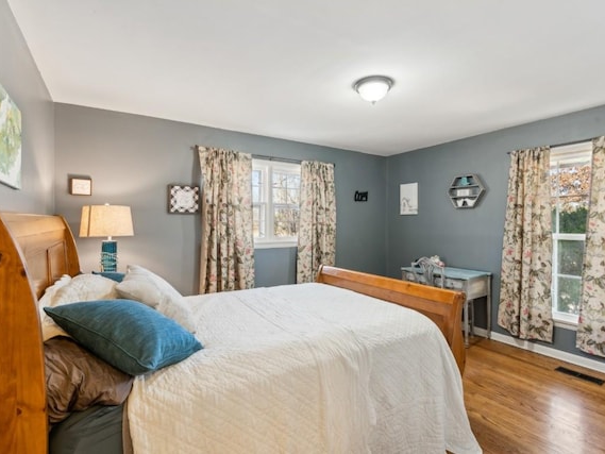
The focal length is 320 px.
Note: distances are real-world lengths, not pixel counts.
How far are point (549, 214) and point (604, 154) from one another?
2.18 feet

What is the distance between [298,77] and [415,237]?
9.86 feet

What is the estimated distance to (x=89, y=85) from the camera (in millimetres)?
2594

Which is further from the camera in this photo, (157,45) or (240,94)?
(240,94)

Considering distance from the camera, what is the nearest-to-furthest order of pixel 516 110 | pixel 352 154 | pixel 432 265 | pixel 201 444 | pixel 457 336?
pixel 201 444 → pixel 457 336 → pixel 516 110 → pixel 432 265 → pixel 352 154

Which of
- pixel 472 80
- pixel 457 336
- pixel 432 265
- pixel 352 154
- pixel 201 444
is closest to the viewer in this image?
pixel 201 444

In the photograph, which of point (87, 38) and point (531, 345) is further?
point (531, 345)

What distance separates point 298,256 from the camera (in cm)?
412

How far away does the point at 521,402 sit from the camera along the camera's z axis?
2.30 m

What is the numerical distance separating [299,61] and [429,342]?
75.4 inches

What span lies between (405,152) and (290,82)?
2792mm

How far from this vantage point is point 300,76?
7.72 feet

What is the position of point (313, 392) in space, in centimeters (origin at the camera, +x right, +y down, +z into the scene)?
(5, 69, 134)

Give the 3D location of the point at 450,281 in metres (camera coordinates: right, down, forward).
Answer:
(1.61, 0.59, 3.42)

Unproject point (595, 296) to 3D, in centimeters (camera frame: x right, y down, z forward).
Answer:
(261, 61, 275)

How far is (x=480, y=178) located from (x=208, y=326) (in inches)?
137

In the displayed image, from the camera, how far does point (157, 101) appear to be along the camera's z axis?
114 inches

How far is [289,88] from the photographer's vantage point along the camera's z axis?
2.58 meters

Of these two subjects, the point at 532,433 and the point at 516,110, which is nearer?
the point at 532,433

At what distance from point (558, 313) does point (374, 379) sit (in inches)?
109

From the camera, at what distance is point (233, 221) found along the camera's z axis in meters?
3.62

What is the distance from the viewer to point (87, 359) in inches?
44.0

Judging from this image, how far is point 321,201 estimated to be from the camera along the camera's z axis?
4.25 metres
